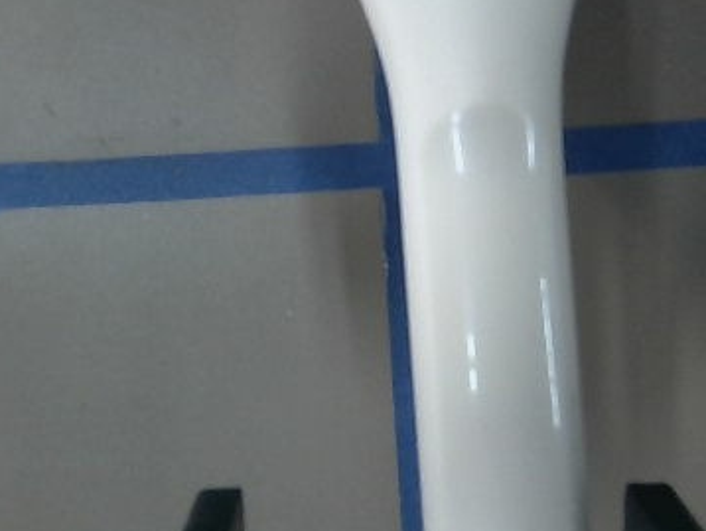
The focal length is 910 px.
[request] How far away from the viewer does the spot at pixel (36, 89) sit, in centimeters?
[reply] The camera is 18.0 cm from the spot at pixel (36, 89).
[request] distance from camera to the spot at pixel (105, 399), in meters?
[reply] 0.209 m from the camera.
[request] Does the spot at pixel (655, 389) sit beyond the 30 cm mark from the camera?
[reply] Nope.
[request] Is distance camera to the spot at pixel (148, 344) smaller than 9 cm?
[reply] Nope.
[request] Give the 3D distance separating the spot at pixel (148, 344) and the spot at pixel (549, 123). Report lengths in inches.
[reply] It's about 4.4 in.
